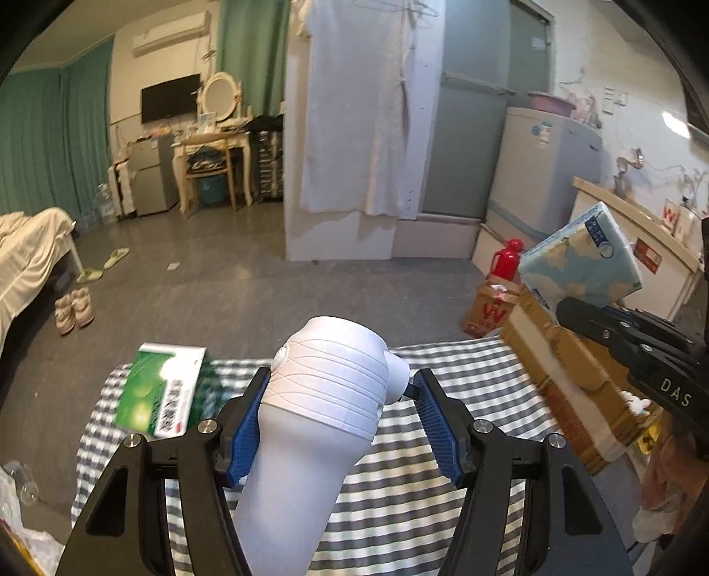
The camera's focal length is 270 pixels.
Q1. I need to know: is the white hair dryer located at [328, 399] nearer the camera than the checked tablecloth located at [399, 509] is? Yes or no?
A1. yes

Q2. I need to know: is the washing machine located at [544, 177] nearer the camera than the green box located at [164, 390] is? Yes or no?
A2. no

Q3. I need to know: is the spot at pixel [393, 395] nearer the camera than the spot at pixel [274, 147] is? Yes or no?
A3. yes

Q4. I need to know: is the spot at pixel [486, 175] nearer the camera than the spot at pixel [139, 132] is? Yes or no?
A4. yes

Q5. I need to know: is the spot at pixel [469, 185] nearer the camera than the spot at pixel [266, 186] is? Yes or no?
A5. yes

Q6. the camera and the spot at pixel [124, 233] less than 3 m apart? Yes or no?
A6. yes

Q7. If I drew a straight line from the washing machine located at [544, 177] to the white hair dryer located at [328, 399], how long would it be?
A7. 1.42 m

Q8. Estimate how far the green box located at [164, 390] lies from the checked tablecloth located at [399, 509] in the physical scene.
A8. 0.23 m

